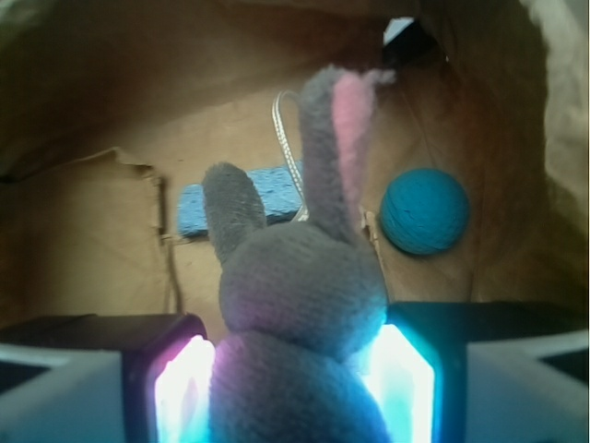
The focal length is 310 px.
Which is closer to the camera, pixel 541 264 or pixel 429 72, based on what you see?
pixel 541 264

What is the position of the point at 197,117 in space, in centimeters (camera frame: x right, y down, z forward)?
(-4.9, -6.5, 18.0)

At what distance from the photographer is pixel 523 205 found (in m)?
0.102

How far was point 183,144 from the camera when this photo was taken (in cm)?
17.9

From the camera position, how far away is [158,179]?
17.1 cm

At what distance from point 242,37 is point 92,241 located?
0.460 ft

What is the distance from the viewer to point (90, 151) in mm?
176

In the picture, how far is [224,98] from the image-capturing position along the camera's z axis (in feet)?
0.586

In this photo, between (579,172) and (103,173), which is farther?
(103,173)

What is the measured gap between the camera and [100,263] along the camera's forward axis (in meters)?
0.168

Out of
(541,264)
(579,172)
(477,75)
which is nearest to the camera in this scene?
(579,172)

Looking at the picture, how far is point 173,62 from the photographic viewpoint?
160 millimetres

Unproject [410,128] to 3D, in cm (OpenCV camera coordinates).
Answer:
(7.3, -5.4, 16.8)

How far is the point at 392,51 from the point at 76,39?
15.9 centimetres

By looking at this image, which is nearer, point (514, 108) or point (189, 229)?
point (514, 108)

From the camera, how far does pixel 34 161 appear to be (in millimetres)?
169

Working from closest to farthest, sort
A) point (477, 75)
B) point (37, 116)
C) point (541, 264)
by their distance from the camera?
point (541, 264)
point (477, 75)
point (37, 116)

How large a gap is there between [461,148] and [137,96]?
179 mm

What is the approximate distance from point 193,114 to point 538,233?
0.176m

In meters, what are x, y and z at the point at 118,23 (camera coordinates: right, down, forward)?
(-0.074, -0.093, 0.131)

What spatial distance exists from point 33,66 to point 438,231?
19.9cm

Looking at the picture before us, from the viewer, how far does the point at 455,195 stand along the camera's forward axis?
135 millimetres

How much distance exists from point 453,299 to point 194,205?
0.149 meters
